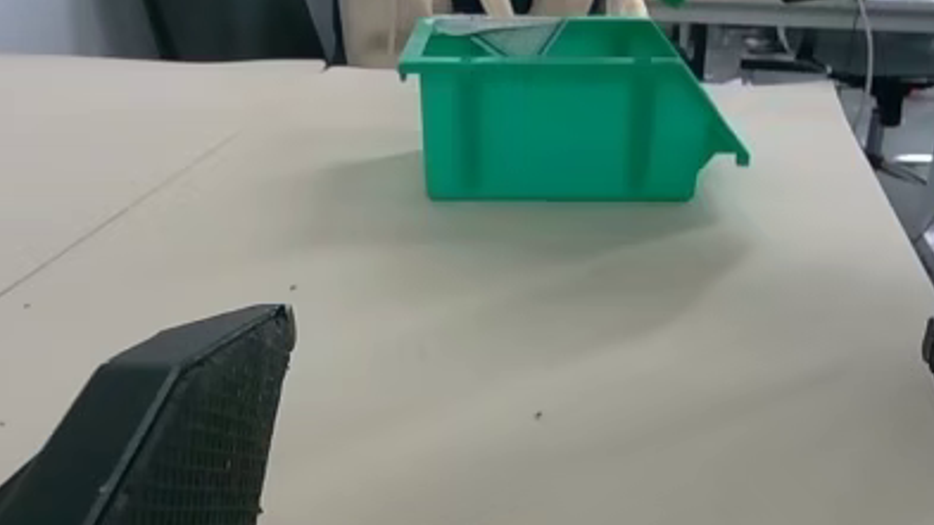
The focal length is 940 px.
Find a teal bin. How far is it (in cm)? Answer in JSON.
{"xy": [538, 105], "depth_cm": 46.9}
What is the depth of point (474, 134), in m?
0.479
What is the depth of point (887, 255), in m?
0.445
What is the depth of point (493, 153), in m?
0.486
